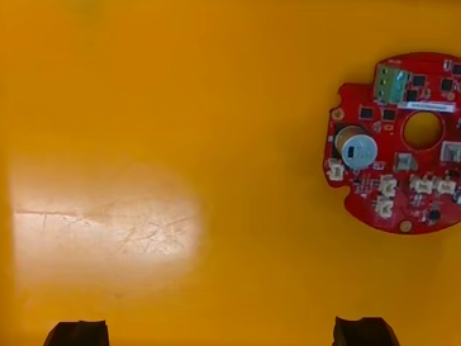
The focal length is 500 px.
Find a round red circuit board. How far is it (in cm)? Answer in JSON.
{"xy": [402, 186], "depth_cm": 24.1}
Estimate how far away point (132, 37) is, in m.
0.228
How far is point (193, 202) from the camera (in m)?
0.262
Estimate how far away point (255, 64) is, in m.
0.232
